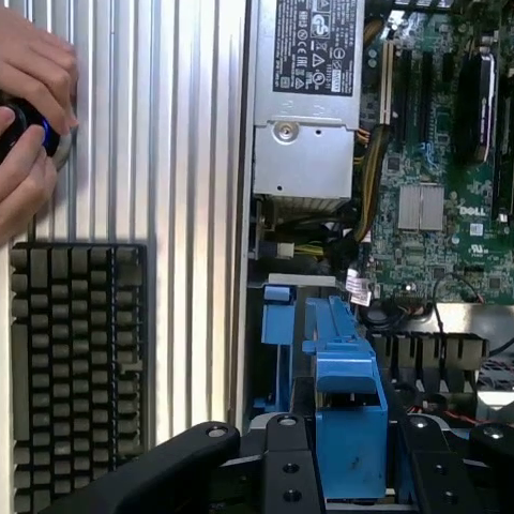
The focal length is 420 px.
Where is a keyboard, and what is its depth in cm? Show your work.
Position in the image: (79, 304)
Edge pixels: (13, 378), (145, 376)
Span in pixels = sqrt((145 - 13)**2 + (378 - 376)**2) = 132 px
Physical span ~ 12.1 cm
Distance = focal length * physical span / span in pixels = 420 * 12.1 / 132 = 38.5 cm
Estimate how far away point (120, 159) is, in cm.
42.9
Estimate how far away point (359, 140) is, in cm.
38.6
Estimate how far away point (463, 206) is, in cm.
42.3
